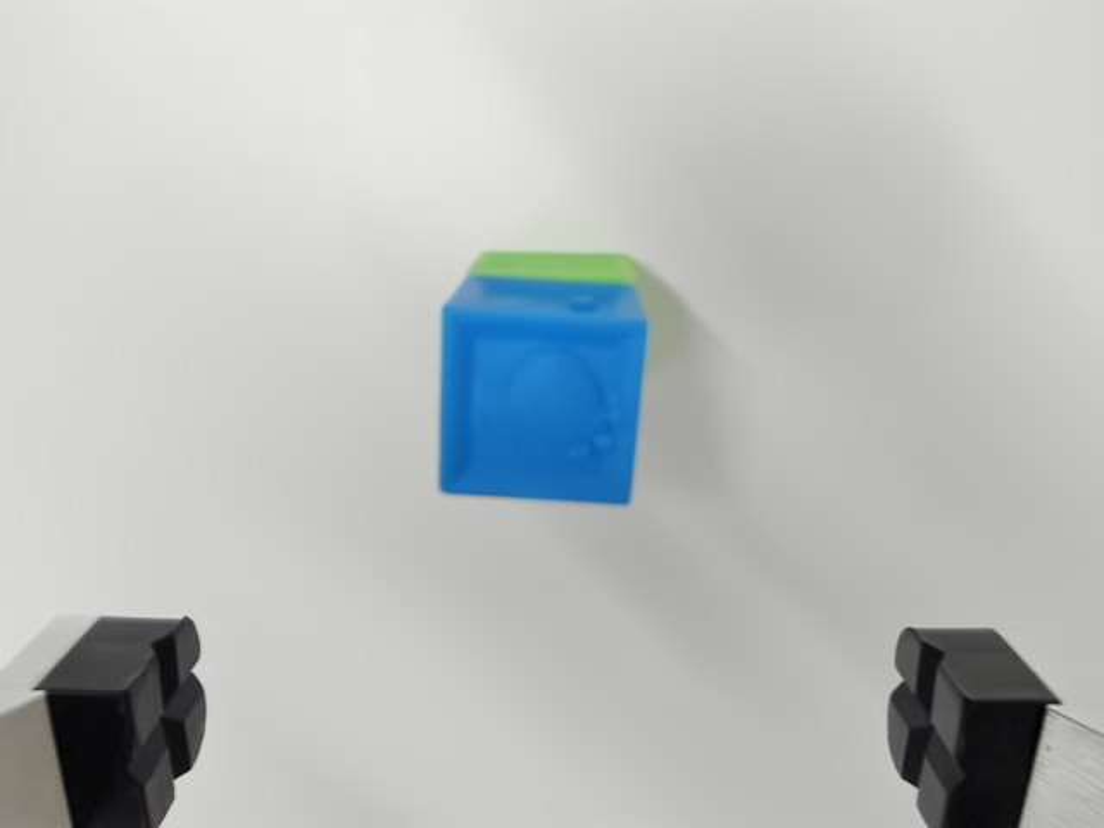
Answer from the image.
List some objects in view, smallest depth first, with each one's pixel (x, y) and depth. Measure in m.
blue block: [542, 380], 0.235 m
green block: [571, 268], 0.290 m

